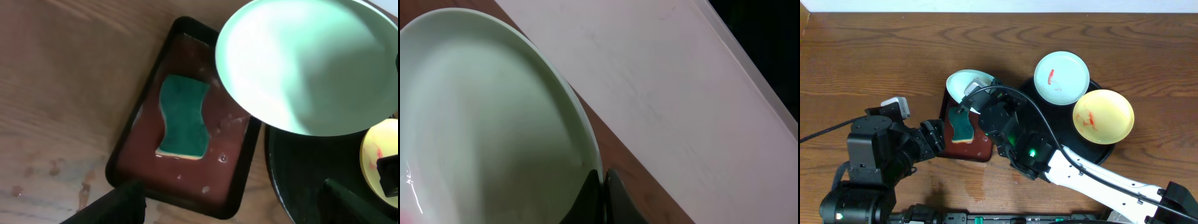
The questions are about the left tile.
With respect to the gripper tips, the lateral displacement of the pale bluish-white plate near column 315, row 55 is 82 mm right.
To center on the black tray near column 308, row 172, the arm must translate right.
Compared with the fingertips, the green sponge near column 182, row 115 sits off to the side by 72 mm left.
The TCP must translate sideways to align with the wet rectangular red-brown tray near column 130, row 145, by 143 mm left.
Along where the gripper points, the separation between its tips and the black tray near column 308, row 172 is 288 mm.
